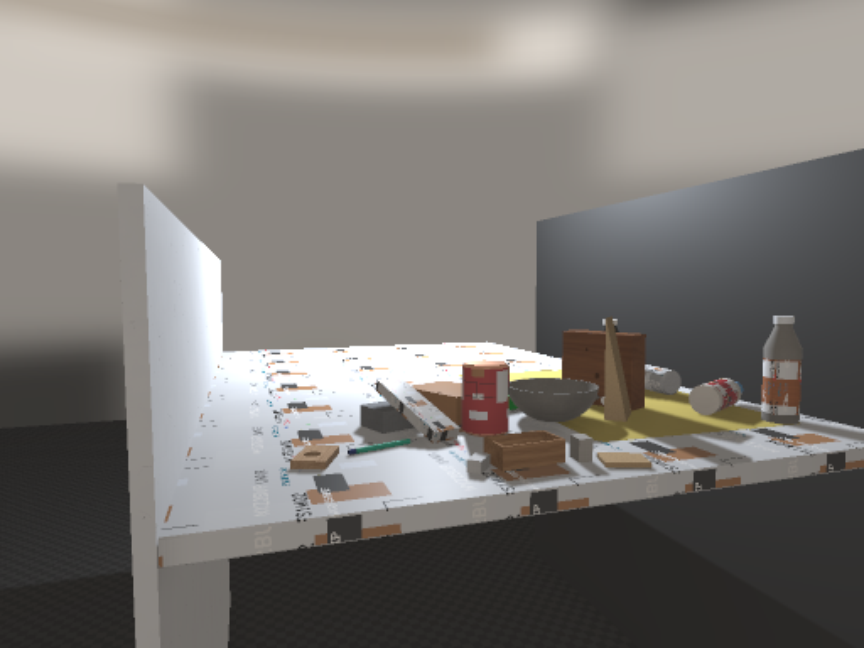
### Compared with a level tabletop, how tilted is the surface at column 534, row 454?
~90°

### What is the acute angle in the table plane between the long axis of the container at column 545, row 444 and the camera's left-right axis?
~22°

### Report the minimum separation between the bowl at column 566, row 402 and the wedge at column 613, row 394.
~0.010 m

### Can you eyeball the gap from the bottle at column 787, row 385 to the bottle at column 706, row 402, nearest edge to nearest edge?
~0.052 m

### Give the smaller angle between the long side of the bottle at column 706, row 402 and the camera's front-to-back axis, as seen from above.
~46°

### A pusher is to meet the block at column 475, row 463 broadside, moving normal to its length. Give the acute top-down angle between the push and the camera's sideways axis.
~25°

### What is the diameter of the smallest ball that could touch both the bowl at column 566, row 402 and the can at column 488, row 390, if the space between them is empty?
~0.040 m

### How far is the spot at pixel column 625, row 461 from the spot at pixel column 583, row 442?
~0.056 m

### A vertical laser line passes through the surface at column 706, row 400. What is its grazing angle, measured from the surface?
~0°

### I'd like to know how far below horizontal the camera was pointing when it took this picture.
~4°

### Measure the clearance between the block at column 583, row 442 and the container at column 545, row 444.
~0.017 m

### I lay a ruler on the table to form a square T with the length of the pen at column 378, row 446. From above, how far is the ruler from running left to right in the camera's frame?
~55°

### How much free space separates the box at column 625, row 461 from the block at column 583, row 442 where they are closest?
~0.010 m

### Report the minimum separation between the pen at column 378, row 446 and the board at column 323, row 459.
~0.013 m

